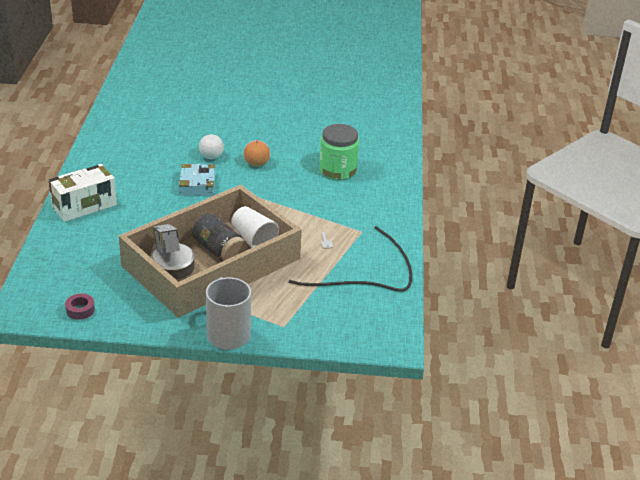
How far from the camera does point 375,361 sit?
193.1cm

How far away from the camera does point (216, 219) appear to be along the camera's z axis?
2.149 meters

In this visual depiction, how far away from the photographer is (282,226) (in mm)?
2148

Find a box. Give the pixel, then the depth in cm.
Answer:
(166, 238), 204.7 cm

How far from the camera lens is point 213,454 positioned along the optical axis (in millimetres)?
2903

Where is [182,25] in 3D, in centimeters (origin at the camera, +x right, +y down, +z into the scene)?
(-38.9, -60.7, 300.0)

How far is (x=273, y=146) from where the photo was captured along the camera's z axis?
2.505 meters

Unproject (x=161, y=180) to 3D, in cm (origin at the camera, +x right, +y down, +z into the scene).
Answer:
(-35.4, -13.3, 236.9)

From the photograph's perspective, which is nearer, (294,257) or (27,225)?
(294,257)

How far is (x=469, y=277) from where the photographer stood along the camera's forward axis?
357.9cm

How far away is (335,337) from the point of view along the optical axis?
77.86 inches

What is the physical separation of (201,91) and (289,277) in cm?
78.0

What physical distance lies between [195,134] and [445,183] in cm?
169.0

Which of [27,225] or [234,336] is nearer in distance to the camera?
[234,336]

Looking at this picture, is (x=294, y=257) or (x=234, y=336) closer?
(x=234, y=336)

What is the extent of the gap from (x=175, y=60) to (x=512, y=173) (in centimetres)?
172.6

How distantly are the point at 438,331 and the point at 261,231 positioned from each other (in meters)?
1.325

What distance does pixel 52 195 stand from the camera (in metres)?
2.238
